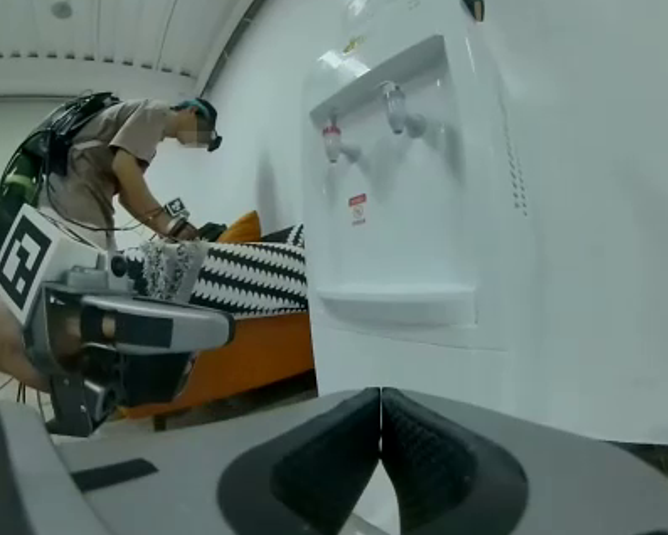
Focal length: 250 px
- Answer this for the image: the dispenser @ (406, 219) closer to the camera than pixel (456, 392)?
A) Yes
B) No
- B
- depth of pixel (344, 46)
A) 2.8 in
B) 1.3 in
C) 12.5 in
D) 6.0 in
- C
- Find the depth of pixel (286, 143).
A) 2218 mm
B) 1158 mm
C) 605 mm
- B
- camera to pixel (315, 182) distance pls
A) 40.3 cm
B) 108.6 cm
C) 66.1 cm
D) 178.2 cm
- A
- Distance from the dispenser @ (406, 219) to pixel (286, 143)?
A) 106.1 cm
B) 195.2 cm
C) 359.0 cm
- A
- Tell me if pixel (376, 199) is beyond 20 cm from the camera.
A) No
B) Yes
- B
